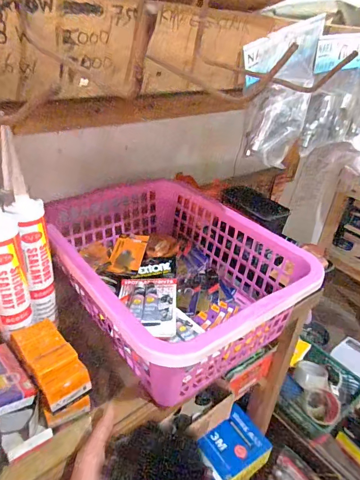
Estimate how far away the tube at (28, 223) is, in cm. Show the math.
Endpoints: (1, 126), (55, 321)
Actual size: about 27.7 cm
Apparent size = sqrt((55 - 1)^2 + (321 - 126)^2) = 202 px
Focal length: about 350 px
Depth = focal length * actual size / apparent size = 350 * 27.7 / 202 = 48.0 cm
